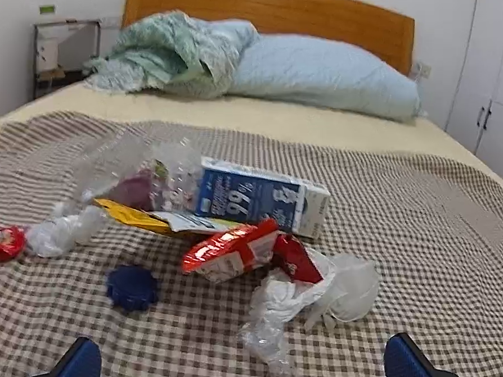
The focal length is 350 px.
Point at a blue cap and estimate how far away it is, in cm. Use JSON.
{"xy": [131, 290], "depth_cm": 32.0}
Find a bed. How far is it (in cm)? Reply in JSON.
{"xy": [499, 260], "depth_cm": 51.4}
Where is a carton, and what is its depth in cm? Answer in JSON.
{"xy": [263, 201], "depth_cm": 41.2}
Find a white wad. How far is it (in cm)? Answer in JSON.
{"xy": [66, 232], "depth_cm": 35.3}
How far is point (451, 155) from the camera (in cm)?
103.8
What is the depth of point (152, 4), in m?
1.586
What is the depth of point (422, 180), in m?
0.788
